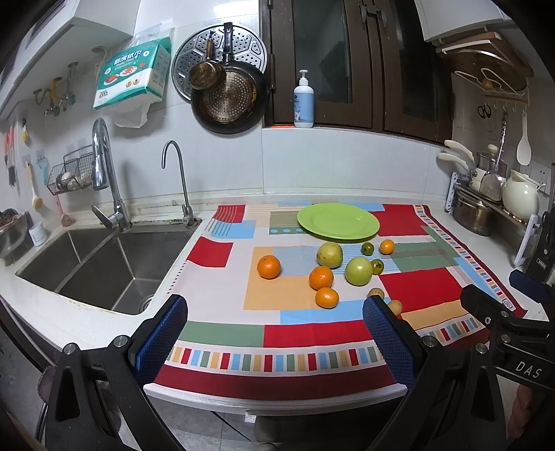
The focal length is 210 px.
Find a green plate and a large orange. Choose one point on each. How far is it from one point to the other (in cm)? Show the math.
Green plate: at (340, 221), depth ≈ 56.0 cm
Large orange: at (326, 296), depth ≈ 29.5 cm
Difference across the image ≈ 16.3 cm
Depth difference = 56.0 - 29.5 = 26.5 cm
Total distance = √(difference across the image² + depth difference²) = √(16.3² + 26.5²) = 31.1 cm
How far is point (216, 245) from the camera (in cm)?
46.8
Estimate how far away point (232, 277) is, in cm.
37.3
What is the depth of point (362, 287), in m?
0.337
